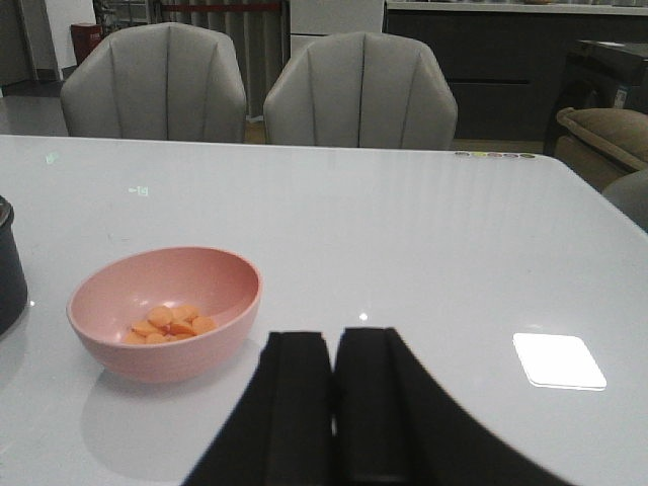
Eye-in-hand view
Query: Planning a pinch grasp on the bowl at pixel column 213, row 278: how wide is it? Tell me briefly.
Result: The breadth of the bowl at pixel column 213, row 278 is about 122mm.
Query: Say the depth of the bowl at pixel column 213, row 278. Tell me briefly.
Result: The bowl at pixel column 213, row 278 has a depth from the camera of 421mm.
